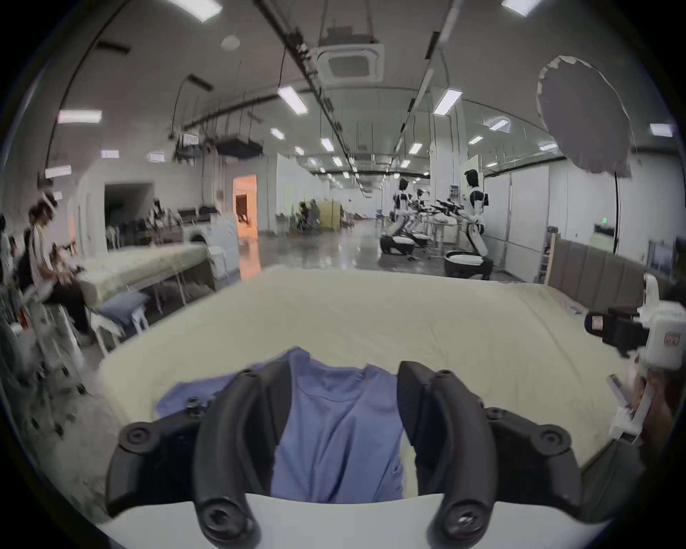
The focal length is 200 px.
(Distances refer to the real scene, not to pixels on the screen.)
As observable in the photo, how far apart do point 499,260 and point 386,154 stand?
22.653ft

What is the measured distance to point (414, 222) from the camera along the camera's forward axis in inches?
197.03

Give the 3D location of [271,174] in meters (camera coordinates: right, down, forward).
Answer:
(-2.620, -3.674, 6.495)

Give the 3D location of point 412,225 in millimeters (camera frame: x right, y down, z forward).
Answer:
(1858, -1337, 5117)

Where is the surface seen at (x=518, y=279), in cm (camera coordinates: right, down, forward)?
(282.8, 5.7, 247.9)

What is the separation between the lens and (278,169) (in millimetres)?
6472

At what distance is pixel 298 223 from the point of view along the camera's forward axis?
23.736 feet

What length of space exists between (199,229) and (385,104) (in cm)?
734.6

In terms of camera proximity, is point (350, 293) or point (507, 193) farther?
point (507, 193)

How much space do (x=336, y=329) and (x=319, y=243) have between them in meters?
5.055

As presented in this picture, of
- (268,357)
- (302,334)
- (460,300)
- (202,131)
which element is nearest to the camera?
(268,357)

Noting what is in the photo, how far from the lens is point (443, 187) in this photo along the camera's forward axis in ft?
17.503

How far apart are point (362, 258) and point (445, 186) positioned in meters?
3.972

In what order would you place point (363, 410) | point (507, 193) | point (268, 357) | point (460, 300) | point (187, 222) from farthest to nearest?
point (507, 193) → point (187, 222) → point (460, 300) → point (268, 357) → point (363, 410)

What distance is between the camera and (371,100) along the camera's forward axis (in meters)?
5.361

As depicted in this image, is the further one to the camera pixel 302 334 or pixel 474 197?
pixel 474 197

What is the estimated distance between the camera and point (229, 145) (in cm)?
495.2

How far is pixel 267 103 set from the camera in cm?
523.4

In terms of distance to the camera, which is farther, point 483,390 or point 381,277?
point 381,277

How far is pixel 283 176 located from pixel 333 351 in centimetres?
791.0

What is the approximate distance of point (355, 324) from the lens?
23.87 inches

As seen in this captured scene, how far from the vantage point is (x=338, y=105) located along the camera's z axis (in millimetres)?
5851

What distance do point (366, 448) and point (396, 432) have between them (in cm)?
5.8
